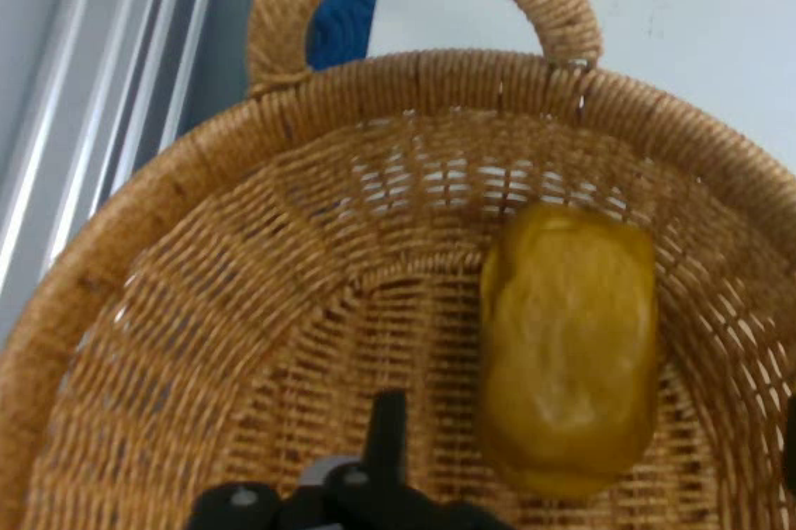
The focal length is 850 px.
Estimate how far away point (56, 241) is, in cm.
37.1
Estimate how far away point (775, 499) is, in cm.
25.8
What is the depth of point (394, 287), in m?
0.319
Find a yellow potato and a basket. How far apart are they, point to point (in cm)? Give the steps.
Yellow potato: at (570, 340), depth ≈ 24.6 cm
Basket: at (183, 266), depth ≈ 29.1 cm
Difference across the image ≈ 12.7 cm
Depth difference = 29.1 - 24.6 = 4.5 cm
Total distance = √(difference across the image² + depth difference²) = √(12.7² + 4.5²) = 13.5 cm
